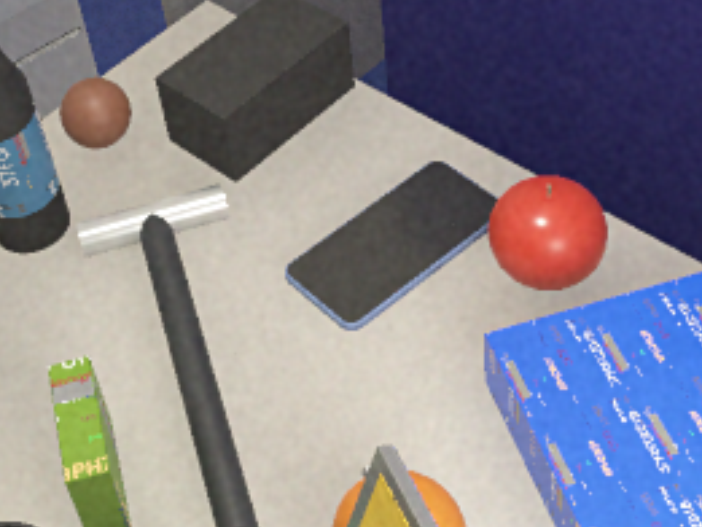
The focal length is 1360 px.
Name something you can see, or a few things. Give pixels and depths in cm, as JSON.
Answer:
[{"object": "hammer", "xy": [186, 342], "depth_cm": 90.6}, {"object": "box", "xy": [90, 450], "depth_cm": 80.0}, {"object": "ball", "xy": [95, 114], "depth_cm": 102.7}]

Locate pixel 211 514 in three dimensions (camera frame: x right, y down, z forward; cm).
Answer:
(-8.7, 15.4, 85.1)

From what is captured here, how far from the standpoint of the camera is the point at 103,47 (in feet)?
8.475

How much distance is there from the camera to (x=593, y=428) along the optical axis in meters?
0.814

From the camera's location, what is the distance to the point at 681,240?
1.332 metres

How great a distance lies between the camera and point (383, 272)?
95.5 cm

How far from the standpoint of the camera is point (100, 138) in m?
1.039

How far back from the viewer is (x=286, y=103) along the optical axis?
1.031 metres

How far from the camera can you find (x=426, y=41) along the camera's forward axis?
1404mm

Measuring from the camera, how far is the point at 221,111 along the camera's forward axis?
986 mm
